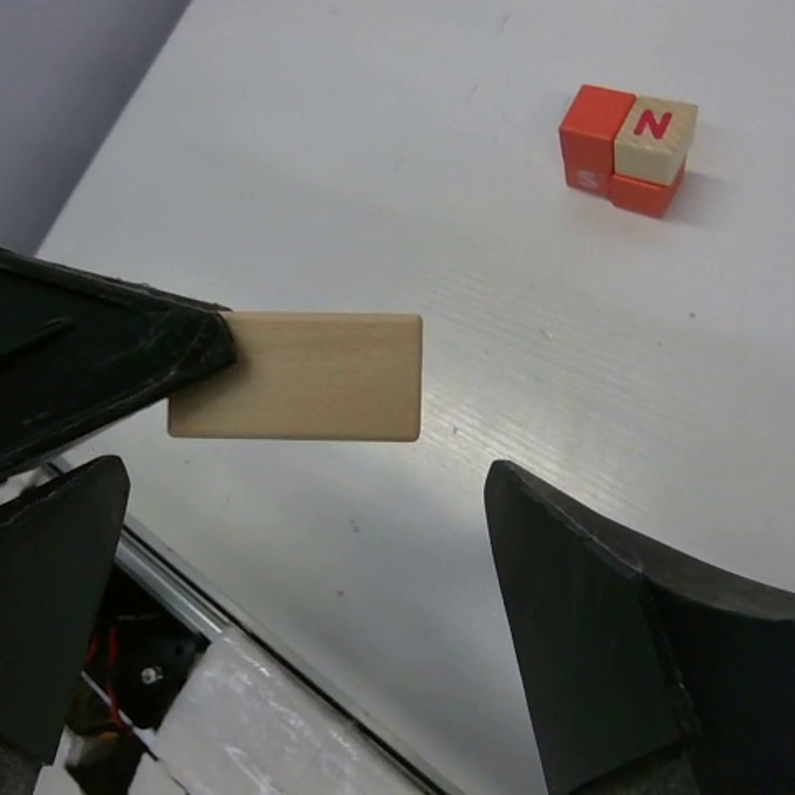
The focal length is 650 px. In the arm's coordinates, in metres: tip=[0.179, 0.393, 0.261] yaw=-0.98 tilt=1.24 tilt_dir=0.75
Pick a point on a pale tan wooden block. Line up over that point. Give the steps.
Pale tan wooden block: at (315, 376)
Where the gripper would land: (506, 556)
Offset right in the picture ≈ 0.006 m (as if seen from straight overhead; perspective puts the point's pixel left of the landing spot)
Offset up in the picture ≈ 0.021 m
Picture right, in the arm's axes = (cos(yaw), sin(yaw)) = (cos(-0.98), sin(-0.98)) = (0.557, -0.830)
Picture up, in the arm's axes = (-sin(yaw), cos(yaw)) = (0.830, 0.557)
Move = offset right × picture right + offset up × picture up = 0.006 × (0.557, -0.830) + 0.021 × (0.830, 0.557) = (0.021, 0.007) m
New position = tip + move = (0.179, 0.393) + (0.021, 0.007) = (0.200, 0.400) m
Distance to move = √(0.021² + 0.007²) = 0.022 m
Already lined up (within 0.02 m)? 0.022 ≥ 0.02, so no
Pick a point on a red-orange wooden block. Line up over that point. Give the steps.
Red-orange wooden block: at (598, 111)
Where the gripper would land: (506, 556)
Offset right in the picture ≈ 0.078 m
Offset up in the picture ≈ 0.221 m
Picture right, in the arm's axes = (cos(yaw), sin(yaw)) = (cos(-0.98), sin(-0.98)) = (0.557, -0.830)
Picture up, in the arm's axes = (-sin(yaw), cos(yaw)) = (0.830, 0.557)
Move = offset right × picture right + offset up × picture up = 0.078 × (0.557, -0.830) + 0.221 × (0.830, 0.557) = (0.227, 0.058) m
New position = tip + move = (0.179, 0.393) + (0.227, 0.058) = (0.406, 0.451) m
Distance to move = √(0.227² + 0.058²) = 0.234 m
Already lined up (within 0.02 m)? 0.234 ≥ 0.02, so no
